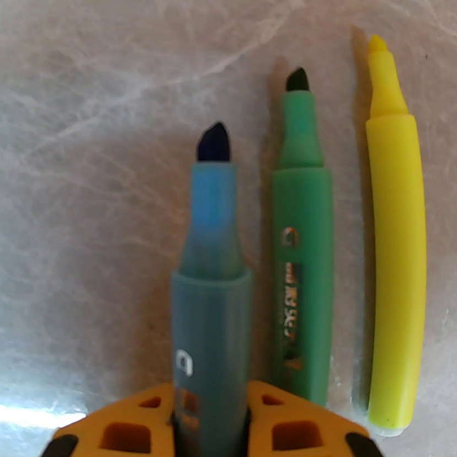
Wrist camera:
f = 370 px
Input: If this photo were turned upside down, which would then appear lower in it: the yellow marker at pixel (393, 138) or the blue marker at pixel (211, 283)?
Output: the yellow marker
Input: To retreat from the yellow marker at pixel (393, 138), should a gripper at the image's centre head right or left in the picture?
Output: left
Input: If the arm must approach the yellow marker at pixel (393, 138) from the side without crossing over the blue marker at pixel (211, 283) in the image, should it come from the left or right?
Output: right
